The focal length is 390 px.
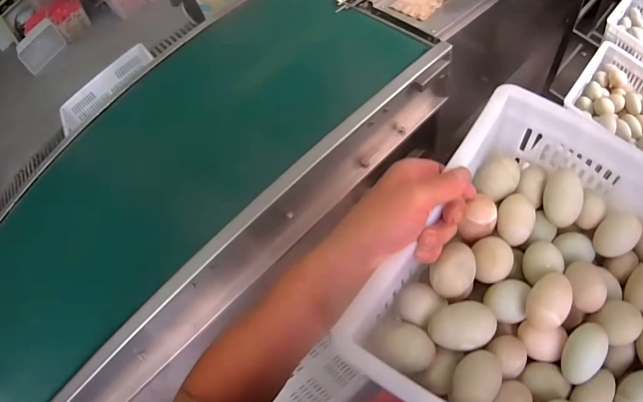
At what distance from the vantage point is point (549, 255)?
329 mm

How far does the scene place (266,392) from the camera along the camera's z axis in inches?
13.83

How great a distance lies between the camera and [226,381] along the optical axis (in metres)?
0.323

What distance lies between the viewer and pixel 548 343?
11.55 inches

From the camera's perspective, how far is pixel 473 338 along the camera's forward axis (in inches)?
11.44

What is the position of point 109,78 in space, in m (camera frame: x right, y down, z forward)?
(-0.942, -0.521, 1.449)

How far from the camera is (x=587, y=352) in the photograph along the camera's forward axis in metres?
0.268

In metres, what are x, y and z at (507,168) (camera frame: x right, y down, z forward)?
(0.197, -0.034, 0.374)

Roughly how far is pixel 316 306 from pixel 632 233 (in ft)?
1.104

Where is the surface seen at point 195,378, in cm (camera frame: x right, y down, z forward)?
(-12.8, 17.7, 34.2)

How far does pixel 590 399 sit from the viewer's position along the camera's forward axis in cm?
25.8

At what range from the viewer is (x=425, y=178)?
0.304m

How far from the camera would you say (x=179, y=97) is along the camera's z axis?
1155mm
